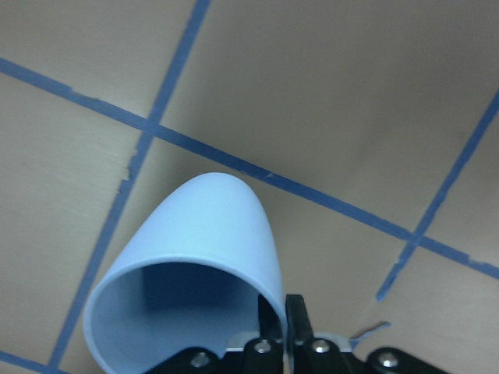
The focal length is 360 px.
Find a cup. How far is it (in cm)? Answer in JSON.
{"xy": [182, 287], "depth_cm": 20.2}
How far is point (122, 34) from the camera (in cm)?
25.7
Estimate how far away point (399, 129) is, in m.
0.29
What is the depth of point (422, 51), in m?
0.28
